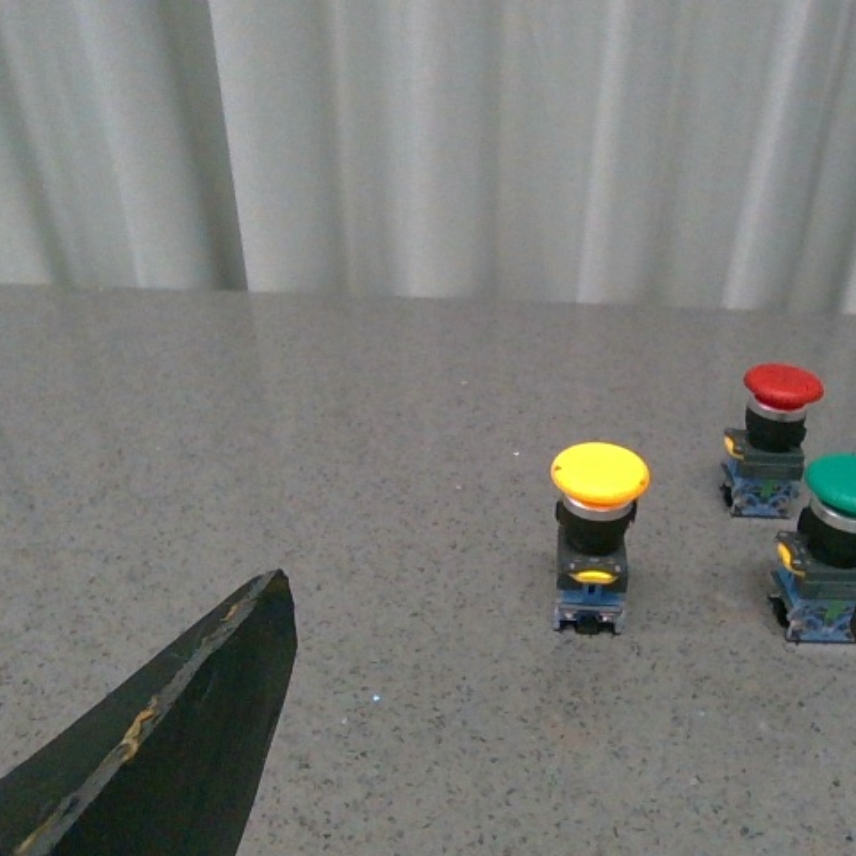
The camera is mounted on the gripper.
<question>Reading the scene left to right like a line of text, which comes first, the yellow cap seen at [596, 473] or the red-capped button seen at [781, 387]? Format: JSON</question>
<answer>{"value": "the yellow cap"}</answer>
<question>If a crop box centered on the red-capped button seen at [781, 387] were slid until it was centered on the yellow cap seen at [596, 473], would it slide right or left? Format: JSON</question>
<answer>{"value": "left"}</answer>
